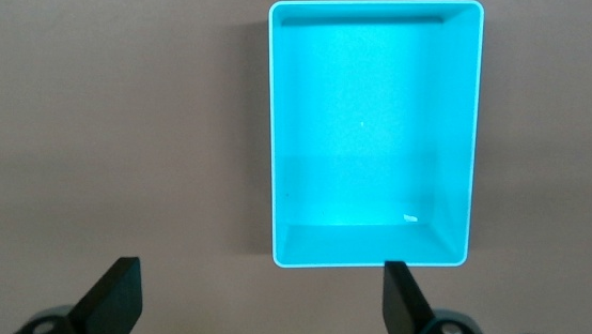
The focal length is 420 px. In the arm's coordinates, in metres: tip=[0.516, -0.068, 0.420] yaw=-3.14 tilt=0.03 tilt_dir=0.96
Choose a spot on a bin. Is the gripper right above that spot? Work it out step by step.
Bin: at (374, 136)
Spot straight below the gripper: (288, 117)
Offset right in the picture ~ 0.119 m
Offset up in the picture ~ -0.028 m
Picture right, in the arm's axes = (cos(yaw), sin(yaw)) = (cos(-3.14), sin(-3.14)) = (-1.000, -0.002)
Picture up, in the arm's axes = (-sin(yaw), cos(yaw)) = (0.002, -1.000)
Move = offset right * picture right + offset up * picture up = 0.119 * (-1.000, -0.002) + (-0.028) * (0.002, -1.000) = (-0.119, 0.028) m
Target = tip + move = (0.516, -0.068) + (-0.119, 0.028) = (0.397, -0.040) m
Length of the move = sqrt((-0.119)**2 + 0.028**2) = 0.122 m
Lined up (within 0.02 m)? 0.122 >= 0.02, so no
